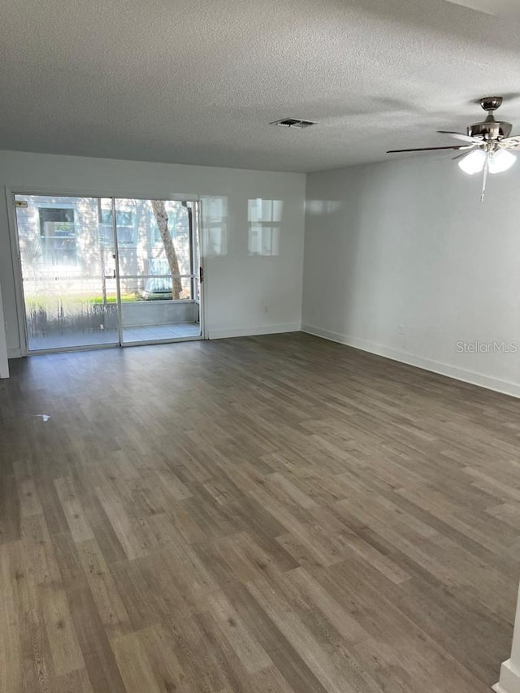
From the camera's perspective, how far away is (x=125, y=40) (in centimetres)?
242

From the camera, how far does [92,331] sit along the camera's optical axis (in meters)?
6.81

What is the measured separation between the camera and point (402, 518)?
2768mm

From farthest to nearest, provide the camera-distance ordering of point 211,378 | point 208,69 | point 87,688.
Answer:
point 211,378 → point 208,69 → point 87,688

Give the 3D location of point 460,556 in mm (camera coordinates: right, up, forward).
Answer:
(1001, -1051, 2432)

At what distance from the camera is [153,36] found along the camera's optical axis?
238cm

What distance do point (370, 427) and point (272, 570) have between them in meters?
2.02

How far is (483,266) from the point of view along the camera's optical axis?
511 cm

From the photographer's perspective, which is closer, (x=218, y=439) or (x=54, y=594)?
(x=54, y=594)

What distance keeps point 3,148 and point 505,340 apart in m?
5.92

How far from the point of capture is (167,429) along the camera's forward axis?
13.1 feet

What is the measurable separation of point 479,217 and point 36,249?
5.29m

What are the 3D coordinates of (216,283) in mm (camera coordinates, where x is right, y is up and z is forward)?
(-661, 964, 7402)

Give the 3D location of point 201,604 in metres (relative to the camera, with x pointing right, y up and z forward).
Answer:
(-0.25, -1.11, 2.10)

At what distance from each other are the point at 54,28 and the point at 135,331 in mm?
5338

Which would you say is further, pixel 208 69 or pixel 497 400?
pixel 497 400

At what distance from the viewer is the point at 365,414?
441 cm

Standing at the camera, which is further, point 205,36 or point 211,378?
point 211,378

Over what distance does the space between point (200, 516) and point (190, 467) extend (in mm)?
611

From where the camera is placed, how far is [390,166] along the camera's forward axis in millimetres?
6137

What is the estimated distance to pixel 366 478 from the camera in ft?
10.6

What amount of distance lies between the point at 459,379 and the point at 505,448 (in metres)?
1.87

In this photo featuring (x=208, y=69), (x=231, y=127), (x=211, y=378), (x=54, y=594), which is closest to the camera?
(x=54, y=594)
